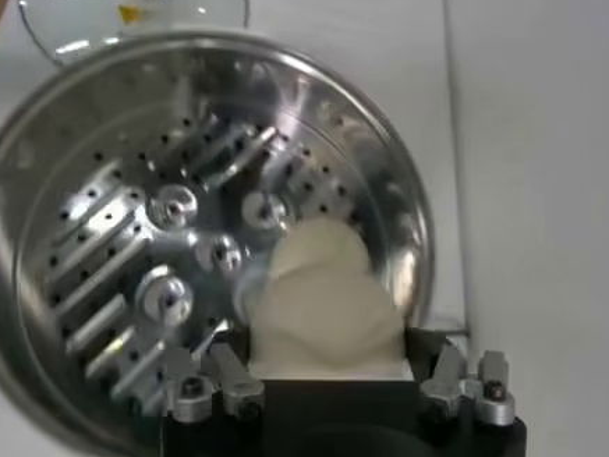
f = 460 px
**Give me the depth of point (347, 209). No need to be exact.**
389mm.

**What's the depth of point (590, 70) in this frame? No need to be exact.**
418mm.

**Depth reading at the tray at (135, 250)? No need to be exact.**
349mm.

**How much is the distance from point (116, 138) to the tray at (135, 250)? No need to be exact.**
96mm.

**How much depth separates point (261, 275) from point (439, 89)? No need to be exact.**
300mm.

**What's the distance from my viewpoint to point (67, 440)? No need to be exact.**
241mm.

**I'd like the distance from the camera to point (116, 138). No need to be exact.**
375mm.

